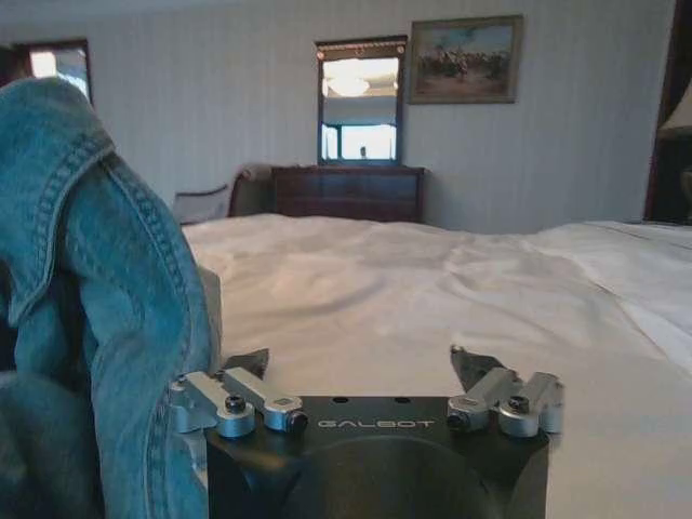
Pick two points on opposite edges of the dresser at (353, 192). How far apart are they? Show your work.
Physical size ≈ 112.6 cm
Edge pixels: (275, 190), (422, 194)
Size in the image = √((422 − 275)² + (194 − 190)²) = 147 px
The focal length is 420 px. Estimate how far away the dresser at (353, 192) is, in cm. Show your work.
Depth = focal length × physical size / size in the image = 420 × 112.6 / 147 = 321.7 cm
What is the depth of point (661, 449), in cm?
26.1
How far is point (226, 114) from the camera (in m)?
3.807
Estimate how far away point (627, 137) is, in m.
3.034
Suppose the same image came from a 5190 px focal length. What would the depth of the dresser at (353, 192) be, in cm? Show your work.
Depth = focal length × physical size / size in the image = 5190 × 112.6 / 147 = 3975.5 cm
